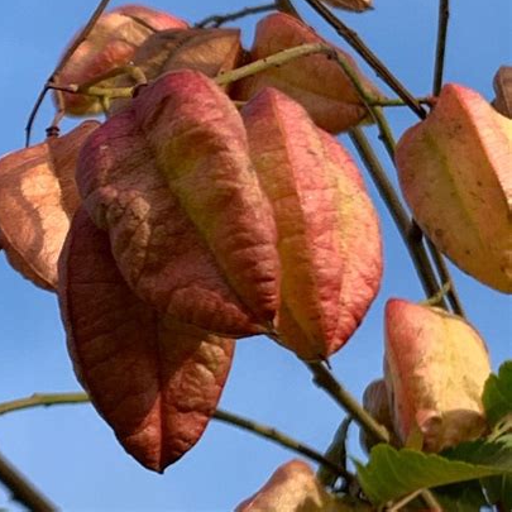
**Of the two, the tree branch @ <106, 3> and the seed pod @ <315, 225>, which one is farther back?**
The tree branch.

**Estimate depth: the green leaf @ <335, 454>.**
44.3 cm.

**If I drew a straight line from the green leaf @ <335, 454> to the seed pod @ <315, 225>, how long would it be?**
11.9 cm.

